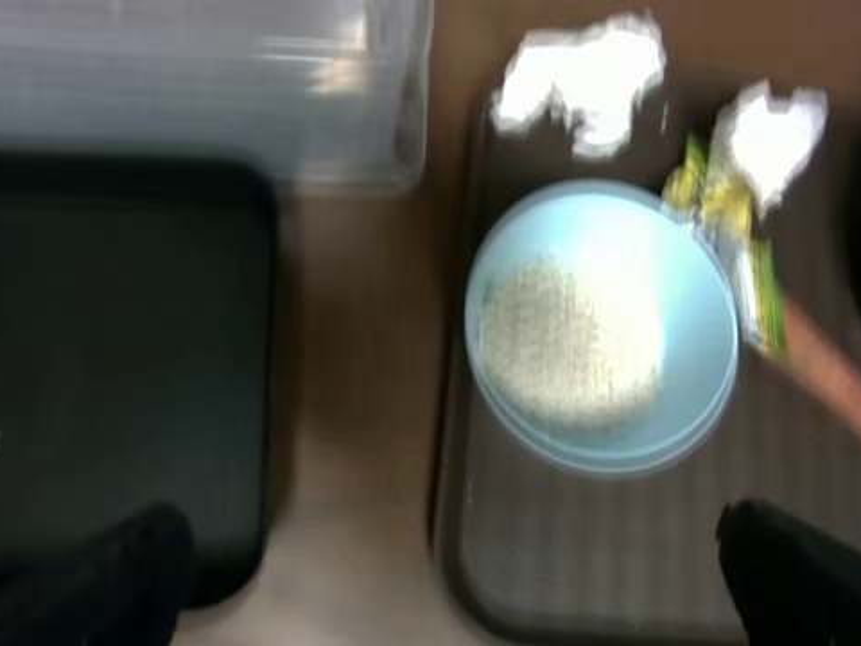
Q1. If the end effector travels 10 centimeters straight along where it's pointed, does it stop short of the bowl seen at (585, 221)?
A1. yep

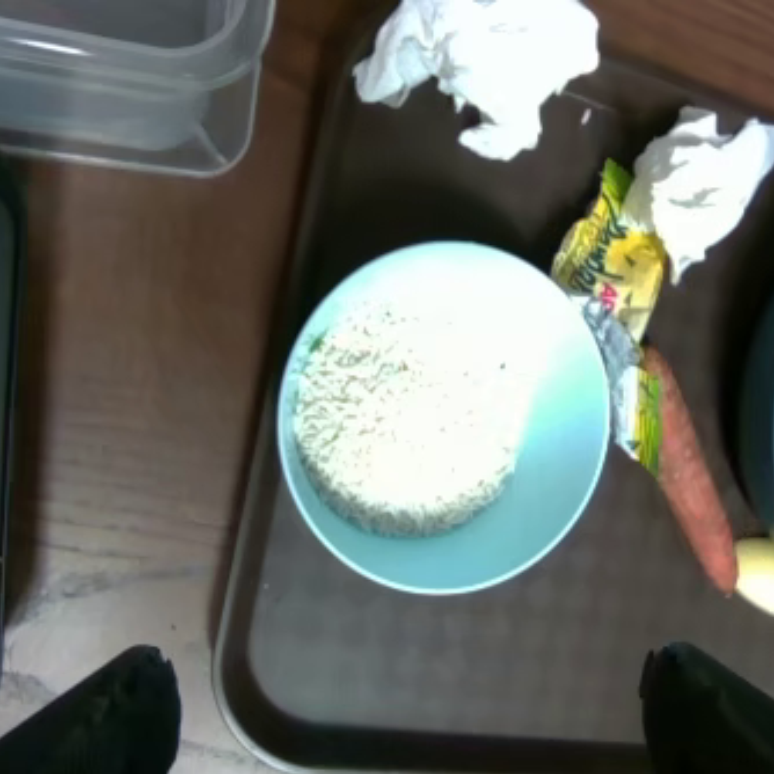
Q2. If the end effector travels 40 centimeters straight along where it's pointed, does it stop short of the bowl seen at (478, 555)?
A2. nope

